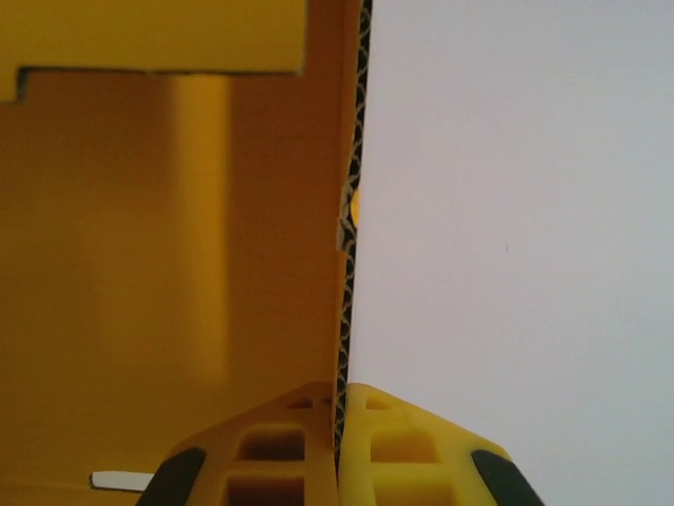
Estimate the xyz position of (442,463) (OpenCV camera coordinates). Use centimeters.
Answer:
(1.5, 3.1, 6.1)

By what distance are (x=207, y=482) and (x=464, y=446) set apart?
0.039 m

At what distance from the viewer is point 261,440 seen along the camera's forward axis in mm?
71

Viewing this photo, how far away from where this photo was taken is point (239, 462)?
0.061 metres

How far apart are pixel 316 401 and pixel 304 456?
14 millimetres

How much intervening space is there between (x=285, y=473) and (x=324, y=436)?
1.0 centimetres

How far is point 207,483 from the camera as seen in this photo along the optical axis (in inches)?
2.21

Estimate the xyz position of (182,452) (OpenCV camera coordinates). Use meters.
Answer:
(-0.024, 0.031, 0.063)

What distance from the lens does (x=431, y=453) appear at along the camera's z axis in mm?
67

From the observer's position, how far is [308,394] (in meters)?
0.085

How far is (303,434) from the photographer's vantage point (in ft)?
0.230

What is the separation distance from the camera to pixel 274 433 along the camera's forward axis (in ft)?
0.235

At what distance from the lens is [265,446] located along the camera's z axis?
0.242 feet
